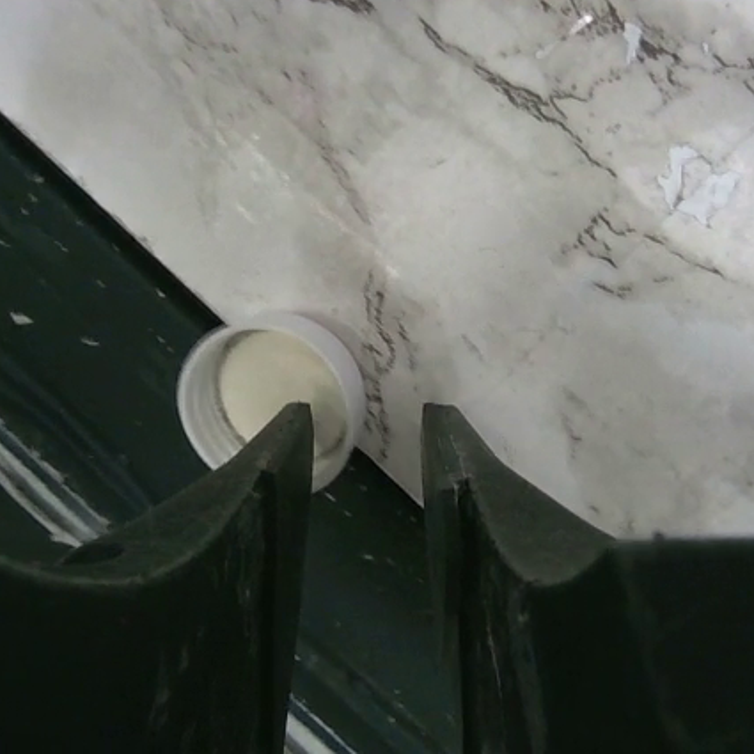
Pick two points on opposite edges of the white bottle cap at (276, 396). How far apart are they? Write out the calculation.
Actual size ≈ 4.1 cm
Endpoints: (181, 374), (363, 416)
Size in pixels = √((363 - 181)² + (416 - 374)²) = 187 px
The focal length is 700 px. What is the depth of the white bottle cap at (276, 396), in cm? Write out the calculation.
Depth = focal length × actual size / size in pixels = 700 × 4.1 / 187 = 15.3 cm
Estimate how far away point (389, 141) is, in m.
0.141
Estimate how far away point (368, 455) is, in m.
0.157
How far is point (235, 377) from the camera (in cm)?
15.6
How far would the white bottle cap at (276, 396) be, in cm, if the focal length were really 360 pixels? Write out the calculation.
Depth = focal length × actual size / size in pixels = 360 × 4.1 / 187 = 7.9 cm
